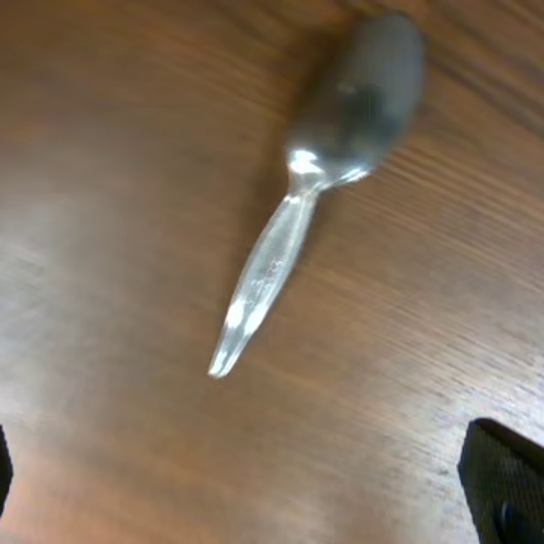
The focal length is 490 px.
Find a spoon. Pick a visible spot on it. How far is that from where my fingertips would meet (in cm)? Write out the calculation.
Where the fingertips would meet: at (234, 446), depth ≈ 9.5 cm
Spoon: at (355, 114), depth ≈ 12.0 cm
Ahead = object depth - fingertip depth = 12.0 - 9.5 = 2.5 cm
Right of the fingertips ≈ 2.9 cm
Down from the fingertips ≈ -7.3 cm
Total distance = √(ahead² + right² + down²) = √(2.5² + 2.9² + (-7.3)²) = 8.2 cm
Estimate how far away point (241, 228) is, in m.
0.156
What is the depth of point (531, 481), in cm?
7.3
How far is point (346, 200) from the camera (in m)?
0.145
